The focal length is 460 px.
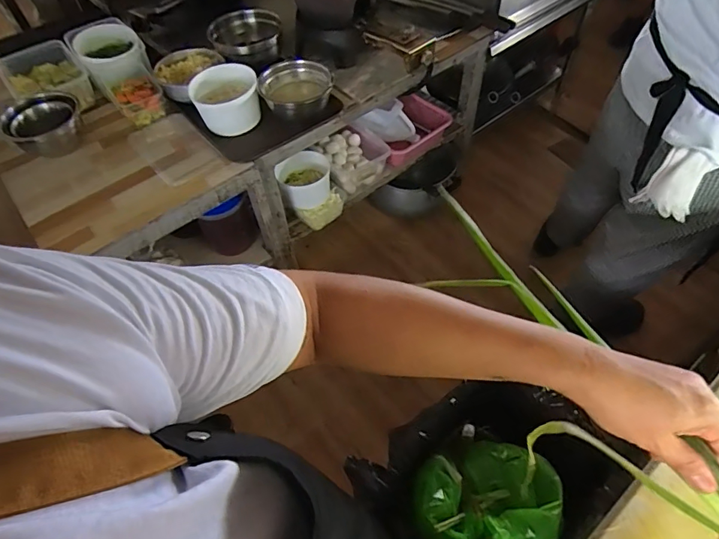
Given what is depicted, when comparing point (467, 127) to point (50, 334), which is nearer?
point (50, 334)

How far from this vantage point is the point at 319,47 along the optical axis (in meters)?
1.33

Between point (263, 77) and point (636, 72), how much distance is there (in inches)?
33.18

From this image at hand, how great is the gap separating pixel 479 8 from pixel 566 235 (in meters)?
0.77

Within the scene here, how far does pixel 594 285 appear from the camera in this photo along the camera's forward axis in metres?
1.21

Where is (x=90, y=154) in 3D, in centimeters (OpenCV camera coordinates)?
(-69.9, -30.0, 119.6)

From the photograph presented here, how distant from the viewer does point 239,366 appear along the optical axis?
0.29 m

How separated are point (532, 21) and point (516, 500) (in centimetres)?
158.5

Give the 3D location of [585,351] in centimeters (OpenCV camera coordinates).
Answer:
(16.9, 6.1, 34.3)

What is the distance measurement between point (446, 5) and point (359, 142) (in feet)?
1.66

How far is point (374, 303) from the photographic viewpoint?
0.36 m

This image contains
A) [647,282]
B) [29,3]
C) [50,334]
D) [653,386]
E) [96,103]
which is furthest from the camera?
[29,3]

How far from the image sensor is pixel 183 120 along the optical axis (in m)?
1.24

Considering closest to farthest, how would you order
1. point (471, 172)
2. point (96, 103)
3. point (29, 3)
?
point (96, 103)
point (471, 172)
point (29, 3)

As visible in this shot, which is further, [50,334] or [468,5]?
[468,5]

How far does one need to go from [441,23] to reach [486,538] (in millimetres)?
1456

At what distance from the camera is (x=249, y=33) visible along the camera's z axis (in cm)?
135.8

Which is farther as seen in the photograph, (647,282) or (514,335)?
(647,282)

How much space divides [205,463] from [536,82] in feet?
6.88

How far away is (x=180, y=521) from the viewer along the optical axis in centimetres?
18.6

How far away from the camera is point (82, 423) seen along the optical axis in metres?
0.19

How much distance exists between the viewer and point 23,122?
1143mm

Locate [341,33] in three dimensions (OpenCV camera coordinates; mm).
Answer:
(-52, -672, 1312)
